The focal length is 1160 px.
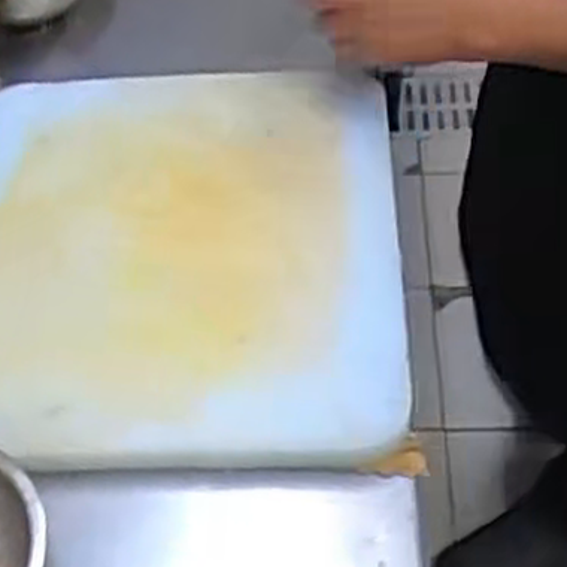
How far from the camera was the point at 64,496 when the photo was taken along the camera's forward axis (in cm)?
74.3

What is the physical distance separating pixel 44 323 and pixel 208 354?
11.6cm

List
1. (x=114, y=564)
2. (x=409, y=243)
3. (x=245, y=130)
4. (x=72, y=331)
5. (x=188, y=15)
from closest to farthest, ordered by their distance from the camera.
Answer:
1. (x=114, y=564)
2. (x=72, y=331)
3. (x=245, y=130)
4. (x=188, y=15)
5. (x=409, y=243)

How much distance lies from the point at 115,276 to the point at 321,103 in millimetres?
244

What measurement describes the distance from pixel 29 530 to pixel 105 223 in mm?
261

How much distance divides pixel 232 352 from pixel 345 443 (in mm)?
99

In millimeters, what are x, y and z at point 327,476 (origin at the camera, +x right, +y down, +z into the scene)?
(28, 125, 750)

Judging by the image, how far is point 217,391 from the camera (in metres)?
0.77

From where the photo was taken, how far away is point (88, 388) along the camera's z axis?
29.87 inches

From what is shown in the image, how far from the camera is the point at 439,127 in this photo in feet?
7.35

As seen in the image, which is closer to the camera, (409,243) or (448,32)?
(448,32)

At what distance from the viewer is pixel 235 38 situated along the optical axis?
125.0 centimetres

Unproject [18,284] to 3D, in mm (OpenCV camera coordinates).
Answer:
(-186, 0, 817)

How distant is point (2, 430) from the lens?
0.74m

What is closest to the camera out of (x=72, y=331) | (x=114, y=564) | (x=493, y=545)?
(x=114, y=564)

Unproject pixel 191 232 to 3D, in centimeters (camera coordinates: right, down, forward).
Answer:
(-6.8, -3.8, 86.6)

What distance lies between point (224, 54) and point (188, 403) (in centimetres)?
60.1

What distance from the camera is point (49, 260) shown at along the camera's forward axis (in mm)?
836

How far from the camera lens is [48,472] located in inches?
29.26

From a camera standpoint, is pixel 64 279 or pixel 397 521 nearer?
pixel 397 521

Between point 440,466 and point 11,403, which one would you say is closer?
point 11,403

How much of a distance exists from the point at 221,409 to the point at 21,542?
0.15 meters

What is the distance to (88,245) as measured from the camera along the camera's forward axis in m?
0.85
